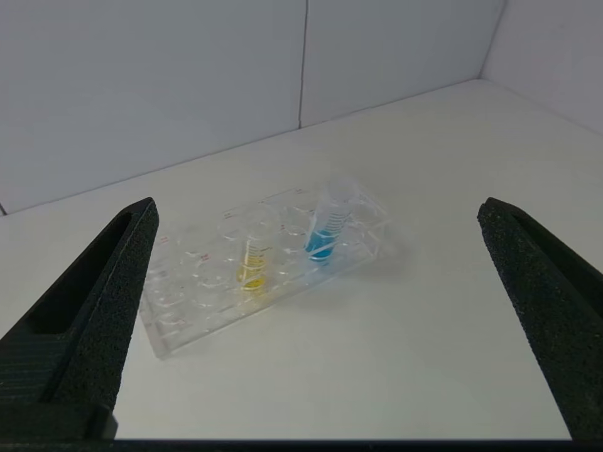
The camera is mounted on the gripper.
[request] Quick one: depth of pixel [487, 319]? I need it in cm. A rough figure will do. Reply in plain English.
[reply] Pixel [487, 319] has a depth from the camera of 40 cm.
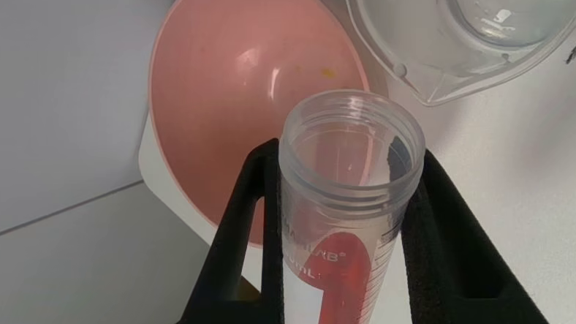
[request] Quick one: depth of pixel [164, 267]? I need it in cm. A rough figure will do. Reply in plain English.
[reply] Pixel [164, 267] has a depth from the camera of 64 cm.
